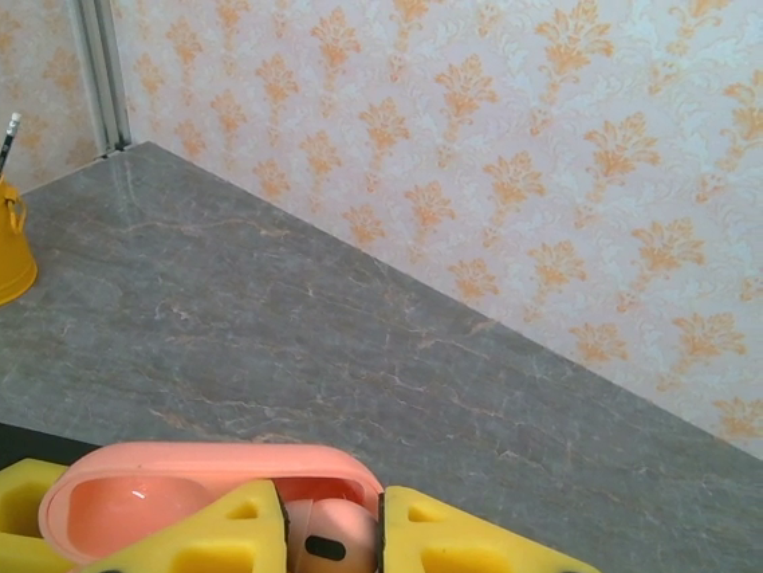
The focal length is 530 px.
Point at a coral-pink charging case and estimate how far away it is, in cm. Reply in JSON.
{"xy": [126, 490], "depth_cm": 9.4}
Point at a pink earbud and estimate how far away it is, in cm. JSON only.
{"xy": [331, 530], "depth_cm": 8.6}
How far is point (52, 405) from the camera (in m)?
0.444
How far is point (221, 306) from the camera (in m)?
0.551
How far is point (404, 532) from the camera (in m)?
0.073
